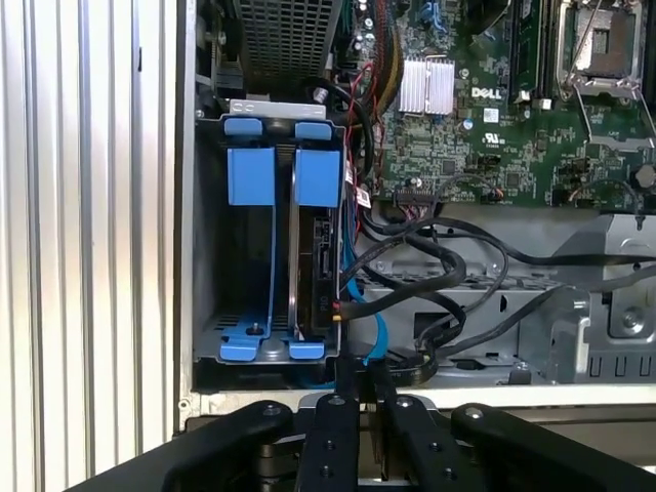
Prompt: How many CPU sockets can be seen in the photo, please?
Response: One

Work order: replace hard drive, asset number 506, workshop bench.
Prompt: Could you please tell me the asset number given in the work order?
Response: The asset number given is 506.

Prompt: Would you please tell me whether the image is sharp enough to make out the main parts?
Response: Yes, the image is reasonably clear and the main parts are easy to make out.

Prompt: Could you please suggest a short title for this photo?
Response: Inside an open desktop computer

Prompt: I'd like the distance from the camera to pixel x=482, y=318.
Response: 0.266 m.

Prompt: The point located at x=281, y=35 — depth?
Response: 0.224 m.

